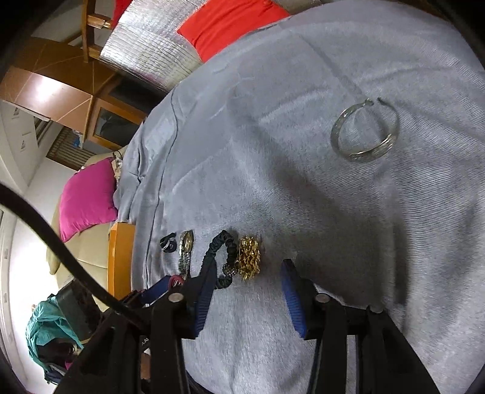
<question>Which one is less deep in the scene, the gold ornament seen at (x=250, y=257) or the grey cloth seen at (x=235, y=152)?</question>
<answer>The gold ornament</answer>
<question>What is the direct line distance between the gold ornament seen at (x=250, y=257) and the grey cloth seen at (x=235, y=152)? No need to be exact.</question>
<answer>5 inches</answer>
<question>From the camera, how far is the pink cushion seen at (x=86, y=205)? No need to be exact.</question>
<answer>24 inches</answer>
